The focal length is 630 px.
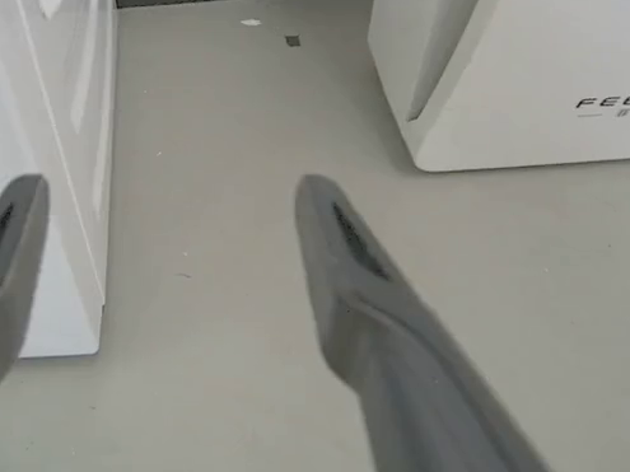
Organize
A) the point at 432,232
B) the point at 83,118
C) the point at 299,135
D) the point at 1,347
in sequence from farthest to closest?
the point at 299,135, the point at 432,232, the point at 83,118, the point at 1,347

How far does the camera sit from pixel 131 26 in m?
0.783

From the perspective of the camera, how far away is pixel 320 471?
19.32 inches

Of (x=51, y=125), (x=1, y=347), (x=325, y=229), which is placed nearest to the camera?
(x=1, y=347)

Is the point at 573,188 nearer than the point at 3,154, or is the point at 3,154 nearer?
the point at 3,154

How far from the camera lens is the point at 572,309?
596mm

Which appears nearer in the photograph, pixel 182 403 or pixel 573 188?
pixel 182 403

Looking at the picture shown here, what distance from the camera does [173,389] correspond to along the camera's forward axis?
1.662ft

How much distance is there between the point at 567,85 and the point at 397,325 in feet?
1.751

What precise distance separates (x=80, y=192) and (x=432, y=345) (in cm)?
37.2

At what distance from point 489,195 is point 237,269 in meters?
0.257

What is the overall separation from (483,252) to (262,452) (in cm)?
27.0

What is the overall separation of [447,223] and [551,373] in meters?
0.153

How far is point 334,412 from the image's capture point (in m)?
0.518

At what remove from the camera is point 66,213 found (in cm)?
36.6

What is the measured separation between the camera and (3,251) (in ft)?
0.278

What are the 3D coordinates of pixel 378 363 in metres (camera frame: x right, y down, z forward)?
(0.007, 0.016, 0.085)

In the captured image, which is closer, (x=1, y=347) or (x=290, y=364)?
(x=1, y=347)

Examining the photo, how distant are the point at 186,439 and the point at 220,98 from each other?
0.385 metres

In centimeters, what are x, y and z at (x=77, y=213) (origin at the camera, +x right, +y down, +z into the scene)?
(-15.7, -1.4, 40.1)

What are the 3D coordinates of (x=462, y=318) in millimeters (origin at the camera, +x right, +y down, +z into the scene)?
(118, 66, 579)

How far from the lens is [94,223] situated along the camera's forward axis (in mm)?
474

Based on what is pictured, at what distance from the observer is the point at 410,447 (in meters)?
0.077
